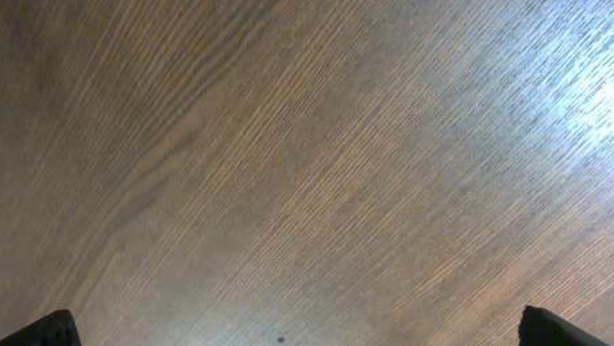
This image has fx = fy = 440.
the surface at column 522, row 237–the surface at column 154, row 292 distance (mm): 254
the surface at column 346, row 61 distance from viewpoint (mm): 243
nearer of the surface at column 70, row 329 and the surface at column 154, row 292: surface at column 70, row 329
